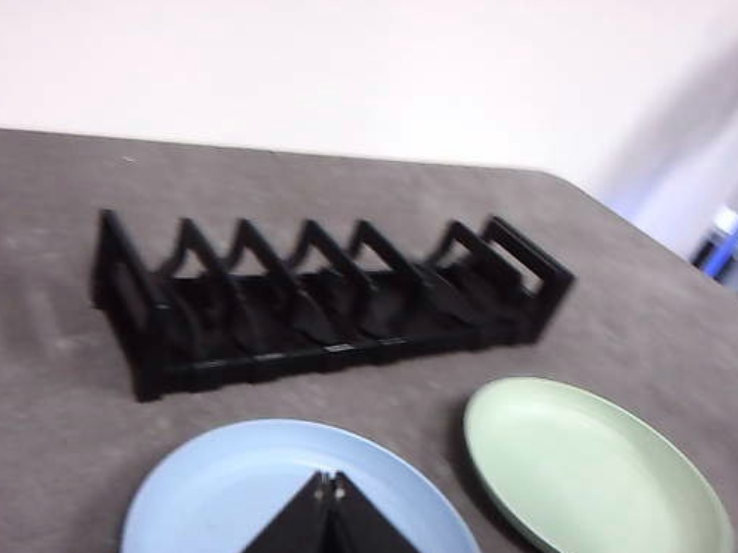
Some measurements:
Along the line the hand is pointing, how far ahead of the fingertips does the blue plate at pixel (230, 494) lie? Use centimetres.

23.5 cm.

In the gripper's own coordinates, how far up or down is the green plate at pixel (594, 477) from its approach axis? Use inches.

7.7 in down.

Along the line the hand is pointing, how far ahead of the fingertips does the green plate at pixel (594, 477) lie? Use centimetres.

34.1 cm.

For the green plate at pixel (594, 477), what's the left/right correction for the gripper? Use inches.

8.0 in right.

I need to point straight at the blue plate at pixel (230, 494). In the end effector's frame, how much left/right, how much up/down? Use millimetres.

59 mm left; 146 mm down.

